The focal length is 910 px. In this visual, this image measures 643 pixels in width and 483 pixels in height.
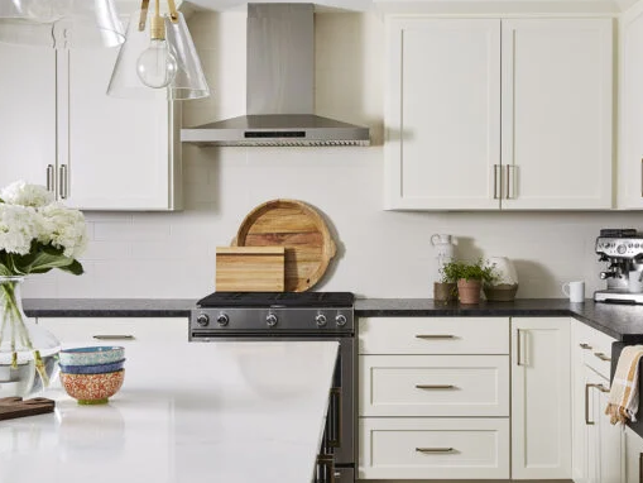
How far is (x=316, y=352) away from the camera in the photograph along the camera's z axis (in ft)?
9.44

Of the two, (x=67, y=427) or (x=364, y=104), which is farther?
(x=364, y=104)

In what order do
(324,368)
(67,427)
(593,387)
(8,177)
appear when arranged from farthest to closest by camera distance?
(8,177), (593,387), (324,368), (67,427)

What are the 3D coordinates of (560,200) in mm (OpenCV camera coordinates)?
(1147, -197, 4296)

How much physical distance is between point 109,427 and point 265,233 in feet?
9.39

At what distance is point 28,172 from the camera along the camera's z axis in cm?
448

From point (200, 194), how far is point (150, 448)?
10.2 ft

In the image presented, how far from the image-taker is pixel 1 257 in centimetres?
214

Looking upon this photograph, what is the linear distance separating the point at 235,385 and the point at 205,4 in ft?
8.76

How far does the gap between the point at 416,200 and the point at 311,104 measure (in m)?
0.72

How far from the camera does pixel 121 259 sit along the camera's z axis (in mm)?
4773

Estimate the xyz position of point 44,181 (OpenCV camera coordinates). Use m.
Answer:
(-1.34, -0.29, 4.47)

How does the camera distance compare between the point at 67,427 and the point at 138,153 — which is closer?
the point at 67,427

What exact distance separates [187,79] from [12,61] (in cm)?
250

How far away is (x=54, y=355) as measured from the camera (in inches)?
88.4

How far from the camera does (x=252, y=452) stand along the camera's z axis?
1652 millimetres

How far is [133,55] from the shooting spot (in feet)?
7.29

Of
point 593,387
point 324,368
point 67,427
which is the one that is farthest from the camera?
point 593,387

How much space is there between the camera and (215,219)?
15.6ft

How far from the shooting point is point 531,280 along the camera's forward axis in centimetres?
467

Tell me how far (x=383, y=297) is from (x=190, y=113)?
54.2 inches

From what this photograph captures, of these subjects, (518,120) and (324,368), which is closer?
(324,368)

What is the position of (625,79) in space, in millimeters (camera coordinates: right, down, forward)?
(1427, -761, 4166)
